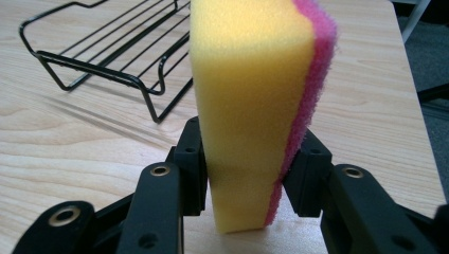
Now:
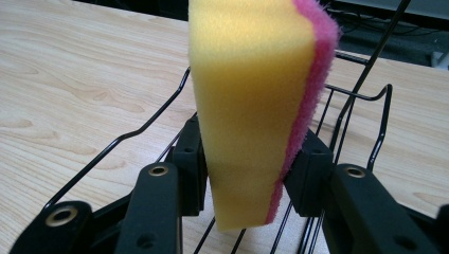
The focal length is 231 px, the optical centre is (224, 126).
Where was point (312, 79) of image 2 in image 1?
on the gripper
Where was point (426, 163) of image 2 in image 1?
hidden
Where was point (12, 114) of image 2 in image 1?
out of view
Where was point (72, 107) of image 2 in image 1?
[48, 28]
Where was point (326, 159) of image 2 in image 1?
on the gripper
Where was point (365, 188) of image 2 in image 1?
on the gripper
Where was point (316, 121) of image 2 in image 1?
hidden
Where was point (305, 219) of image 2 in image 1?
hidden
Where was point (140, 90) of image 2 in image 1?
[101, 17]
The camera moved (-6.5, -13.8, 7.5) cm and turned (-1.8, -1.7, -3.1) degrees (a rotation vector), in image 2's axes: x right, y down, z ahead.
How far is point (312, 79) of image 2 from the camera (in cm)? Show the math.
In image 1: it moves with the camera, so can't triangulate
Depth by eye ≈ 4.3 cm
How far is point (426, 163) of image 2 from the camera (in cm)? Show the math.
In image 1: hidden, so can't triangulate
Depth by eye ≈ 18.4 cm
